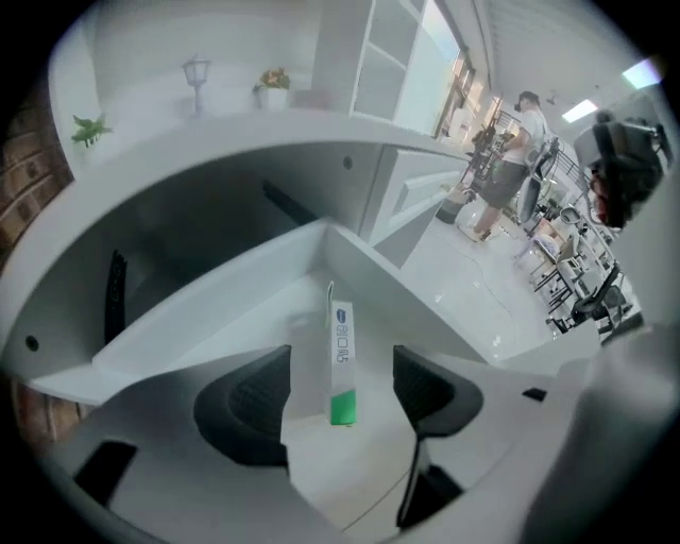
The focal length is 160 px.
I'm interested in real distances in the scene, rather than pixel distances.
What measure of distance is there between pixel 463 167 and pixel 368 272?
616 mm

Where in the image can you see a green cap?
[343, 408]

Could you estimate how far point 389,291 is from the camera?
18.9 cm

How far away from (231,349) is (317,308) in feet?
0.41

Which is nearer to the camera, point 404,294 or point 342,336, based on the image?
point 342,336

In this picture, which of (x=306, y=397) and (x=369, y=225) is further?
(x=369, y=225)

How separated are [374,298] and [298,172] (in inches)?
8.99

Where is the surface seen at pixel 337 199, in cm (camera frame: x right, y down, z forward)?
(-0.7, -9.9, 20.8)

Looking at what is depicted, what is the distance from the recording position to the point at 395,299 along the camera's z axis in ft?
0.61

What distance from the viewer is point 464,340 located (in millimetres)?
143

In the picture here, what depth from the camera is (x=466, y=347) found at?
5.66 inches

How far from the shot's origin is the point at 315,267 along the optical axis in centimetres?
24.4

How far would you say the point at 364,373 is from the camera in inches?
6.56

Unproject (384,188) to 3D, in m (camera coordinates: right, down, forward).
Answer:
(0.046, -0.092, 0.164)

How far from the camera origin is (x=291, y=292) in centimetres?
22.4

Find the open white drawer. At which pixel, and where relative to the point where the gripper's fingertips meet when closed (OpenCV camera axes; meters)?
(244, 287), offset (-0.118, -0.035, 0.054)

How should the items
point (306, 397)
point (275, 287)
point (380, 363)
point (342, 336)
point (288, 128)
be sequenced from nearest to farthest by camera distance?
1. point (288, 128)
2. point (342, 336)
3. point (306, 397)
4. point (380, 363)
5. point (275, 287)

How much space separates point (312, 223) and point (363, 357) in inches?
6.97

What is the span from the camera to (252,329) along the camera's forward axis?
18.4cm
